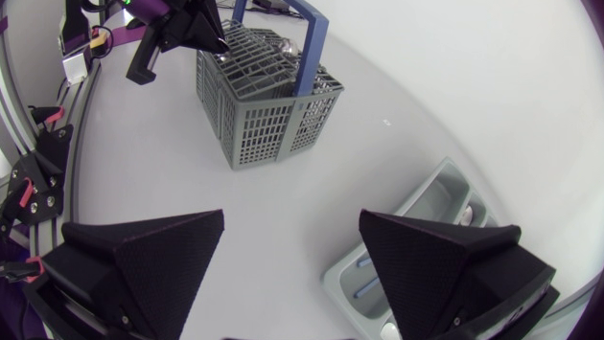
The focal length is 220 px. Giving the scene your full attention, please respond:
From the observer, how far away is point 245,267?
21.6 cm

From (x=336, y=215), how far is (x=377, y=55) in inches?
27.46

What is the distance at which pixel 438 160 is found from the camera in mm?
463

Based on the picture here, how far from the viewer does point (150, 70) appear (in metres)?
0.129

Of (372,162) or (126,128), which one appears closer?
(126,128)

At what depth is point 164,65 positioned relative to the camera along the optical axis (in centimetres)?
39.2

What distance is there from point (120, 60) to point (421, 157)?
793 millimetres

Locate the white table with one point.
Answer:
(366, 121)

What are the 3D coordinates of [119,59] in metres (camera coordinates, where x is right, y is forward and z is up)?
(-0.484, 0.368, 0.287)

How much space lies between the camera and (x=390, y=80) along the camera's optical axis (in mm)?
681

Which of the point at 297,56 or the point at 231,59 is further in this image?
the point at 297,56

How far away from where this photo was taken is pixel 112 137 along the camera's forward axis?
249 mm

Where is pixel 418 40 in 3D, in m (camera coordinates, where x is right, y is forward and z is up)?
(0.394, 0.556, 0.424)

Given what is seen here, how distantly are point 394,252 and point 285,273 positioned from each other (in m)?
0.184

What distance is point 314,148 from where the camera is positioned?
1.173 feet

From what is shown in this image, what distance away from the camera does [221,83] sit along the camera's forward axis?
0.219 m

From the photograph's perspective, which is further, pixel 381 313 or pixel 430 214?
pixel 430 214

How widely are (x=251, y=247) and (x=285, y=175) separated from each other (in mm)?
115
